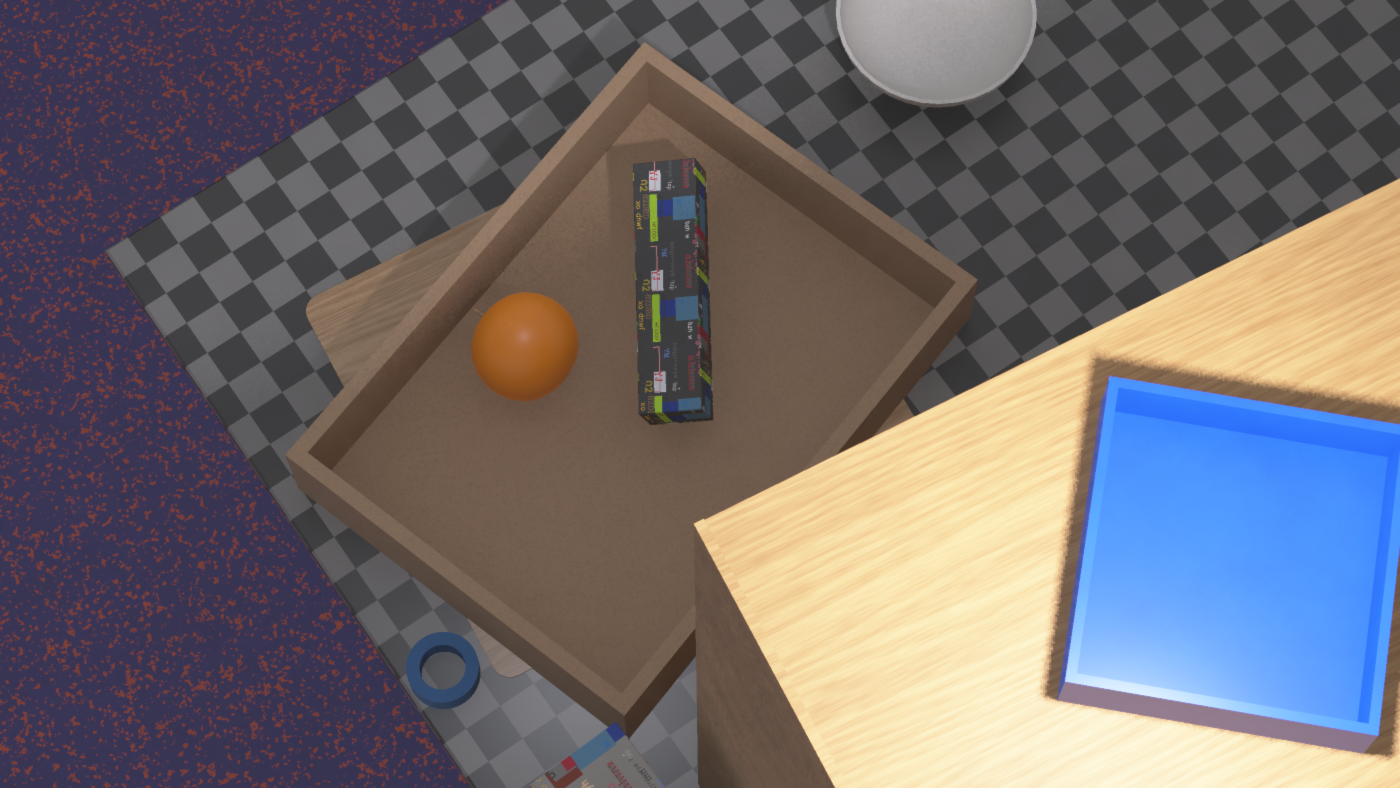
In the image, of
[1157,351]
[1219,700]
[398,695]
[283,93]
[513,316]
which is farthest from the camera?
[283,93]

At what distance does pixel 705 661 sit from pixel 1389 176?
78.1 cm

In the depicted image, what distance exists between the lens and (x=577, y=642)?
7.464ft

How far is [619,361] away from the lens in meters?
2.345

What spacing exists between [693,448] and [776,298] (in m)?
0.130

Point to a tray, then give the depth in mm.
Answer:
(1236, 566), 1660 mm

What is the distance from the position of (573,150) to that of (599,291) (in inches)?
4.21

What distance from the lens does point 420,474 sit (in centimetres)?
231.7

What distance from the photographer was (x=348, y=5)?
10.726 ft

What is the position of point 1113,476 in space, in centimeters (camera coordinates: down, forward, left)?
(4.3, 167.6, -21.4)

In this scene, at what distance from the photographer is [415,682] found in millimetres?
2249

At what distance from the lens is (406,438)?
2326 millimetres

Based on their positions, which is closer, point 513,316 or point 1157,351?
point 1157,351

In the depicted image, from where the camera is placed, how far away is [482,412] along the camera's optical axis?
2332mm

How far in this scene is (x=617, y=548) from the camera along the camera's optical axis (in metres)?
2.298

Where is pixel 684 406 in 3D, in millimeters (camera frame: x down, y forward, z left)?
(9, 2278, 11)

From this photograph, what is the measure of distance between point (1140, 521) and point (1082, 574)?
6.4 cm

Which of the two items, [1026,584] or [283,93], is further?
[283,93]
